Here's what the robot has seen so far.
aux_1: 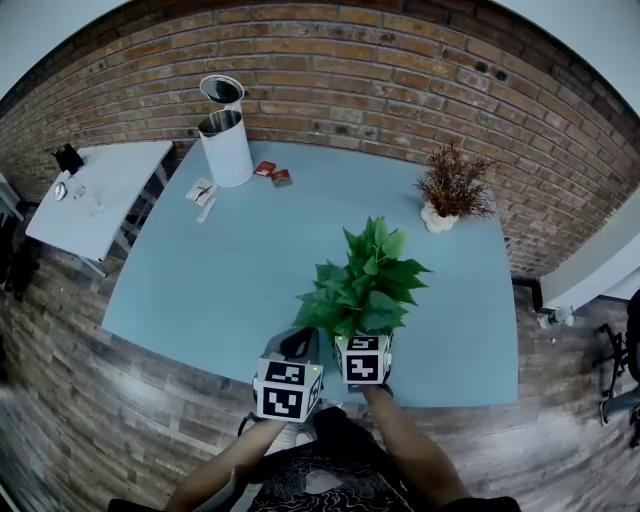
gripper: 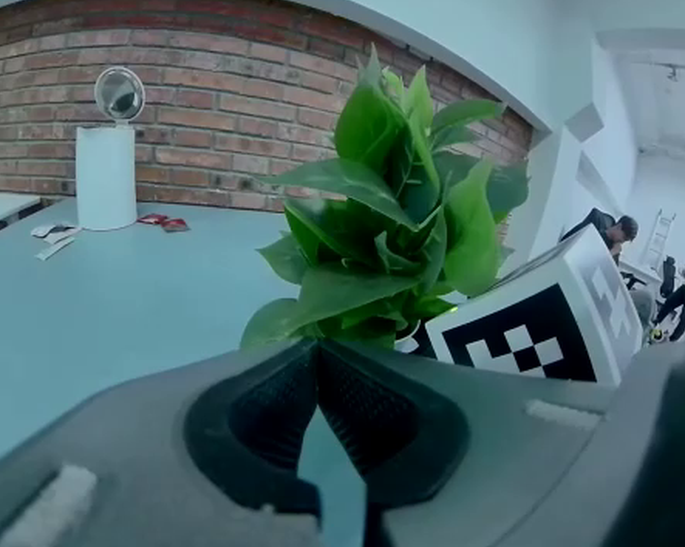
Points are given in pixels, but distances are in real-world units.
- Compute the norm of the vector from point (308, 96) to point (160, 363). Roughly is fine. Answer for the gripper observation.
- Around 720 mm
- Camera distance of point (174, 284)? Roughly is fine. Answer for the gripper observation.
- Around 280 mm
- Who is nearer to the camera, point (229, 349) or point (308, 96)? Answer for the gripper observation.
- Point (229, 349)
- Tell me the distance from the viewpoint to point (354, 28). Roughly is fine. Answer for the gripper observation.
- Around 485 mm
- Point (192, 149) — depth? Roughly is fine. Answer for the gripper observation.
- Around 505 mm
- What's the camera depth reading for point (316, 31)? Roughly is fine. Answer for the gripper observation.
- Around 455 mm
